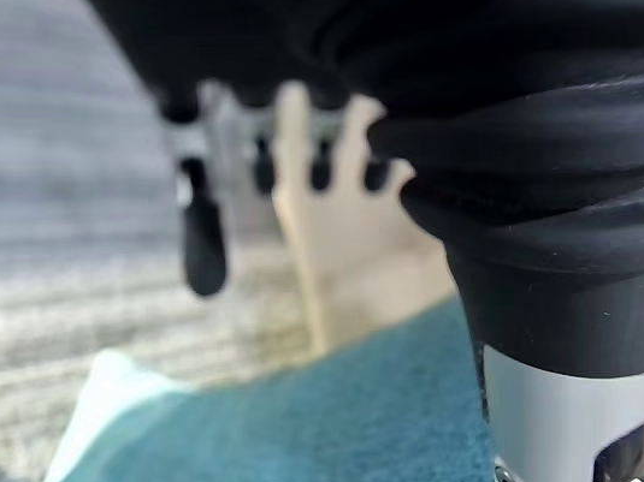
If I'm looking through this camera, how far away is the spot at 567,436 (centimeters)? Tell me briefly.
The spot at 567,436 sits about 7.4 centimetres away.
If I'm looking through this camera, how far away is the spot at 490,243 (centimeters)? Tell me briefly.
The spot at 490,243 sits about 6.0 centimetres away.
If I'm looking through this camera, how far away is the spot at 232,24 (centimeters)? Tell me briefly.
The spot at 232,24 sits about 7.4 centimetres away.
